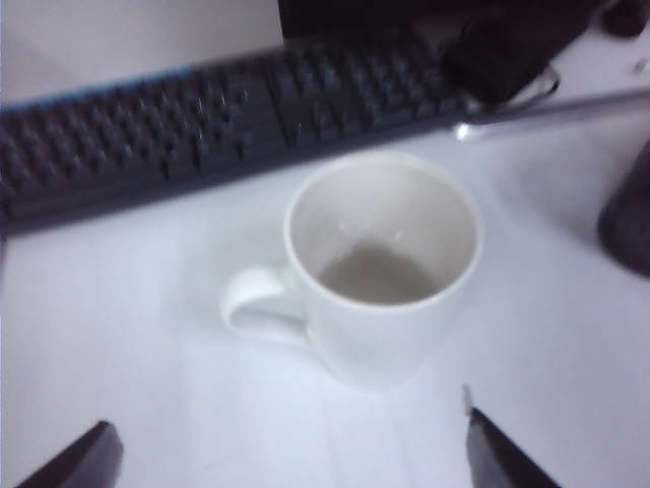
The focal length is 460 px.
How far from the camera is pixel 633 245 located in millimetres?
303

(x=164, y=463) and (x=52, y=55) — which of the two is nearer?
(x=164, y=463)

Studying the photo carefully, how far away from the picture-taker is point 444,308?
0.626 ft

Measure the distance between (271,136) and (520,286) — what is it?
217 millimetres

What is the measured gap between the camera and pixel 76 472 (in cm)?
8.0

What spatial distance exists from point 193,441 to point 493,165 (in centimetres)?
29.6

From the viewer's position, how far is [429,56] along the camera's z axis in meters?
0.408

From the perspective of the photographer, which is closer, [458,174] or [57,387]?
[57,387]

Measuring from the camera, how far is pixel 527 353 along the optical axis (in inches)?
11.41

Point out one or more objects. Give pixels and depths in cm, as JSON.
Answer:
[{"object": "white cup", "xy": [381, 269], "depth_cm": 28.4}]

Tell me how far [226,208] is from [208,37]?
8.93 inches

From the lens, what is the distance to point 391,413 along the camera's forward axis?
0.895 ft

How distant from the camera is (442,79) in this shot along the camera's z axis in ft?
1.290

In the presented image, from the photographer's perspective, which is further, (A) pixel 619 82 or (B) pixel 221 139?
(A) pixel 619 82

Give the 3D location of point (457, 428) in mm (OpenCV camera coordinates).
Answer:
(71, 106, 267)

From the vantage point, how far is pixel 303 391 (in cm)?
28.1

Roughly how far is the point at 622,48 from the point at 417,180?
0.367 meters

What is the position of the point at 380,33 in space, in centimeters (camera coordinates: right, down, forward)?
(4.3, -19.7, 42.9)
